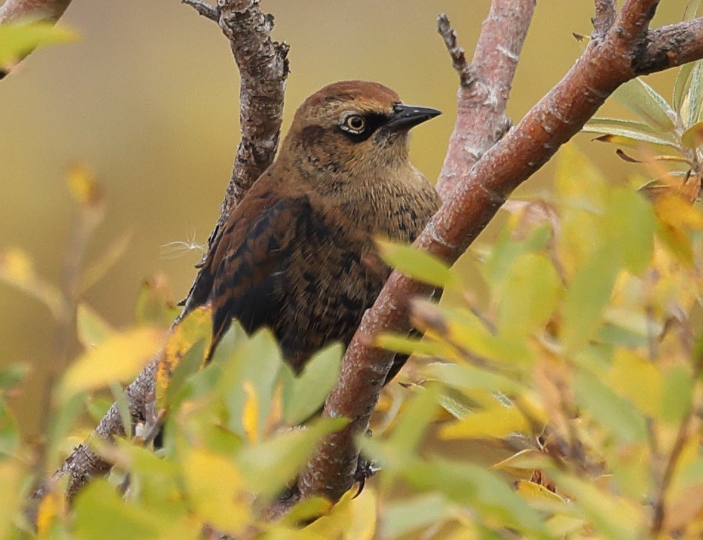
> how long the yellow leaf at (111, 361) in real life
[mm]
roughly 43 mm
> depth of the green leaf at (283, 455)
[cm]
roughly 58.2 cm
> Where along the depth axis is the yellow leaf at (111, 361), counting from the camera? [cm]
roughly 61.0 cm
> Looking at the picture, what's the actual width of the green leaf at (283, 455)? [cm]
roughly 1.5 cm
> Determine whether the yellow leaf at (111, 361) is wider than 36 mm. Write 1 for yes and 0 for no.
0
